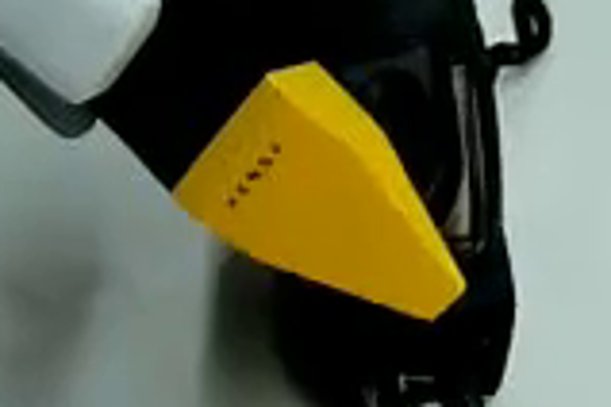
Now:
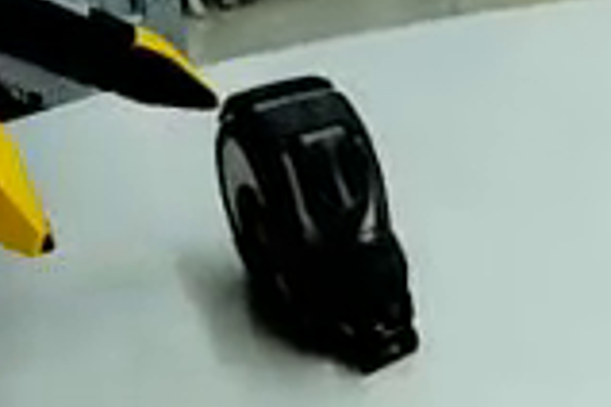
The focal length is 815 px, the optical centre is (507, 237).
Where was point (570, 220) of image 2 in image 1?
out of view
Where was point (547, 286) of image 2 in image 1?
out of view
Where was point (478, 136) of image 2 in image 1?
out of view
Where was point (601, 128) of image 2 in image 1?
out of view
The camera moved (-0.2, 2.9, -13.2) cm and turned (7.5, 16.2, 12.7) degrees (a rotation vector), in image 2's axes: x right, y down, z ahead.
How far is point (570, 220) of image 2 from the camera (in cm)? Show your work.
Match in image 1: out of view, so can't triangulate
Depth ≈ 36.6 cm
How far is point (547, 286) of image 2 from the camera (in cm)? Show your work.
Match in image 1: out of view, so can't triangulate
Depth ≈ 32.0 cm
